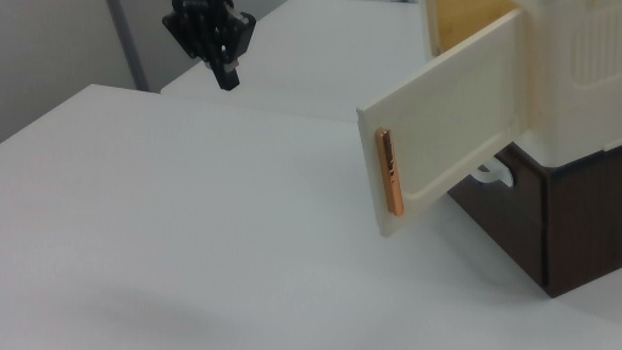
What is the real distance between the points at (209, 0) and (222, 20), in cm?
2.6
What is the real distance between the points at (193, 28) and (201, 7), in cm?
3.1
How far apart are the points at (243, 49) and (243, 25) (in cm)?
4.8
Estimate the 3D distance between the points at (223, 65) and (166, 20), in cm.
8.8
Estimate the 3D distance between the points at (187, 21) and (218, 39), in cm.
4.1
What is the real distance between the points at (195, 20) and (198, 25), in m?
0.006
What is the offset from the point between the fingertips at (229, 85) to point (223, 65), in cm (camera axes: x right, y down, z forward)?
-0.1, -2.2, -2.8
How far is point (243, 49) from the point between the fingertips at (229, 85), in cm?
6.1
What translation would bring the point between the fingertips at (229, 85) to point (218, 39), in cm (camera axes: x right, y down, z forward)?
-0.2, -4.9, -5.1
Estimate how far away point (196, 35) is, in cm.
86.7
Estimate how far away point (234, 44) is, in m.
0.848
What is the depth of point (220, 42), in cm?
86.5
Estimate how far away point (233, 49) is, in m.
0.854
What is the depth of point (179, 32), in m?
0.887
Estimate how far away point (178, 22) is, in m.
0.886
